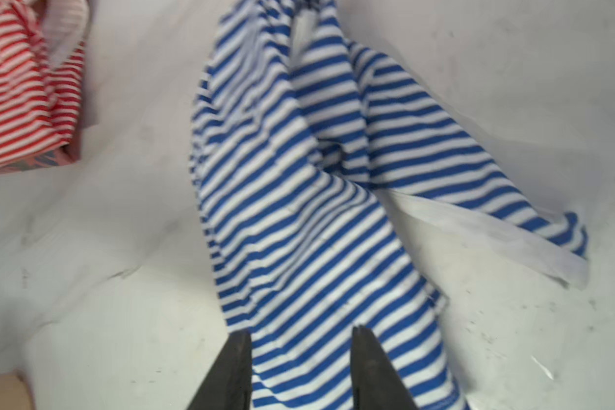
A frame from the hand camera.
Query: Report the horizontal and vertical correction that brings the gripper in line with the striped cloth at pixel (301, 180). Measure in centimetres.
Result: 0.4cm to the right and 0.6cm up
Query: How much farther forward along the gripper's pointing direction is the striped cloth at pixel (301, 180) than the fingertips, in centimetres?
Result: 7.8cm
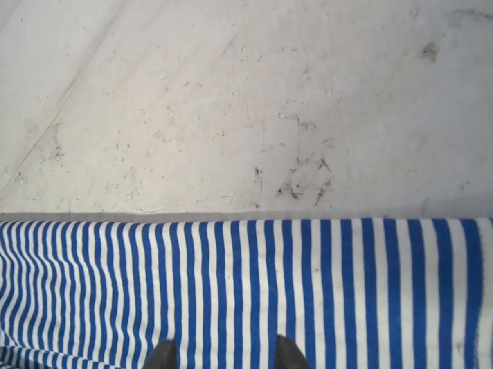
Query: How much farther forward along the gripper's pointing direction is the striped cloth at pixel (408, 306) than the fingertips, in centimetres?
Result: 2.7cm
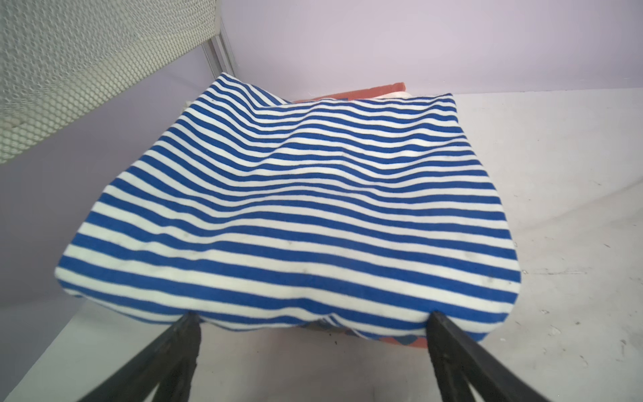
Query: How much farther forward along the gripper's pointing direction is the striped cloth at pixel (289, 214) than the fingertips, in centimetres?
Result: 4.1cm
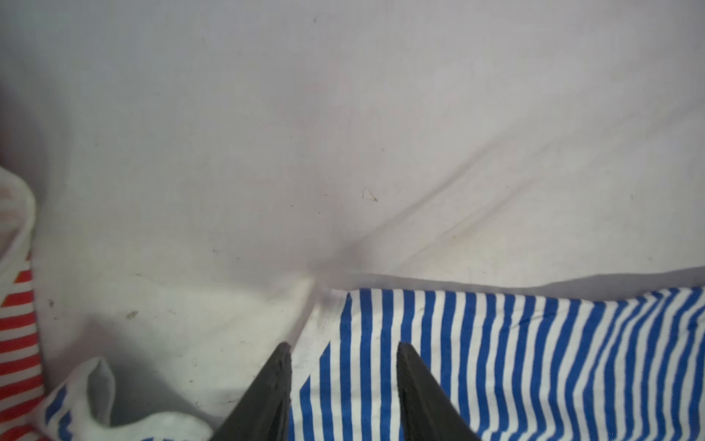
Query: How much farther forward along the gripper's pointing direction is the striped cloth at pixel (547, 369) than the fingertips, in centimetres?
Result: 1.7cm
